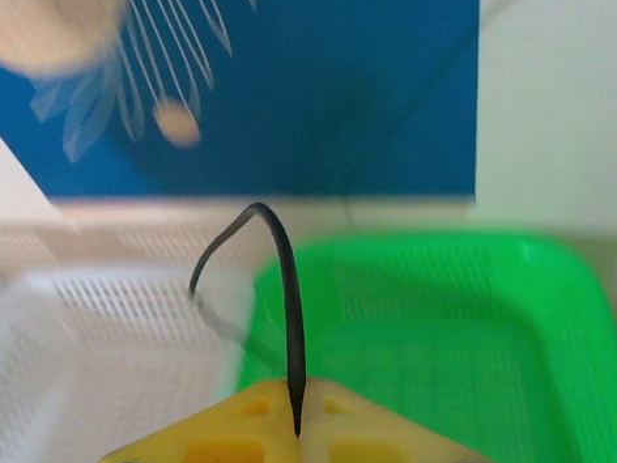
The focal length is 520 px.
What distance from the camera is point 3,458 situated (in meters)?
0.449

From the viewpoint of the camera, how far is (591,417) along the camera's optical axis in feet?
1.114

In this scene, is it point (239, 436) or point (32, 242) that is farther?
point (32, 242)

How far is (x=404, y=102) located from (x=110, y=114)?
9.27 inches

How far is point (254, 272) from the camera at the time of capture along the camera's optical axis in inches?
17.23

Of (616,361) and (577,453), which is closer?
(616,361)

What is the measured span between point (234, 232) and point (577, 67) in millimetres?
308

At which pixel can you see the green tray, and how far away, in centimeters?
[581,304], 36.3 centimeters

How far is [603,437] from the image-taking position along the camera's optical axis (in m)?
0.323

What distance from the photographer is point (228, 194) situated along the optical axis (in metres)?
0.454

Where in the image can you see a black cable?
(290, 304)

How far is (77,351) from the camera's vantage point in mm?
523

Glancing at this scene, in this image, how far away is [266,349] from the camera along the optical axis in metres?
0.414

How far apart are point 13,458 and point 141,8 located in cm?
40.5

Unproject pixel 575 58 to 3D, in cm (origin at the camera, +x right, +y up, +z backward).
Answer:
(15.6, 10.1, -30.2)

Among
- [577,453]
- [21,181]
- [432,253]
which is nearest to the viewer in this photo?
[577,453]

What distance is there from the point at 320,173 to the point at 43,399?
13.83 inches

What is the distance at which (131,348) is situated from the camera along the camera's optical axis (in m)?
0.515

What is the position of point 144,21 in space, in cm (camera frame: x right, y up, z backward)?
(-11.2, 14.3, -34.3)
